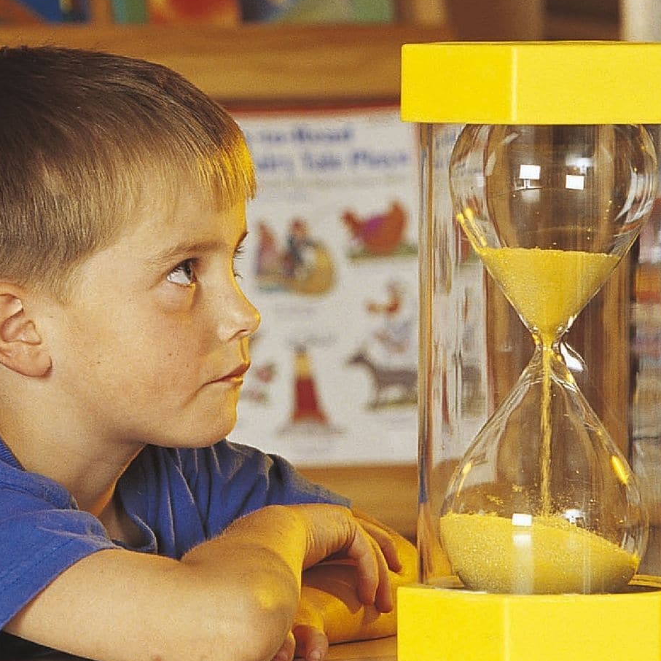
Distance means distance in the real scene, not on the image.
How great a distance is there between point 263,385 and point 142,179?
229cm

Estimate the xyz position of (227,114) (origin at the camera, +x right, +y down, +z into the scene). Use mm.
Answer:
(-64, -133, 1797)

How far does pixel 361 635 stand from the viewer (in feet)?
5.61

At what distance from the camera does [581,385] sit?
62.5 inches

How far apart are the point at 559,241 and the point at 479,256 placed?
70 millimetres

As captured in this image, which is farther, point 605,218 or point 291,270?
point 291,270

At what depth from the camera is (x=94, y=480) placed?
1819mm

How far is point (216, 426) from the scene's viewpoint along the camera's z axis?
5.69 ft

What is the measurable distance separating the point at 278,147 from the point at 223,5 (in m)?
0.22

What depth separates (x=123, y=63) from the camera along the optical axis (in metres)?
1.79

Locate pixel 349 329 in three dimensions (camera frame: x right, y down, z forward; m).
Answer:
(0.03, 0.00, 3.94)

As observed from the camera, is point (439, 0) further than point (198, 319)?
Yes

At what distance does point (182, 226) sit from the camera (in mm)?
1668

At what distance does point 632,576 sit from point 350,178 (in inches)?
94.4

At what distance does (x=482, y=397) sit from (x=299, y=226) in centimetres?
235

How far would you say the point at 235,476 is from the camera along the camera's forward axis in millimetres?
1997

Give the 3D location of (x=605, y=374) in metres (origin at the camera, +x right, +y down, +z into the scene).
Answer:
(0.15, 0.02, 1.59)

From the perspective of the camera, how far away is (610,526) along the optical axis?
1528 millimetres

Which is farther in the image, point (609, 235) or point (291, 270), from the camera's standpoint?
point (291, 270)

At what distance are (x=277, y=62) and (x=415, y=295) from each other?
1.22 ft

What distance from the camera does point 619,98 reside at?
4.83 feet
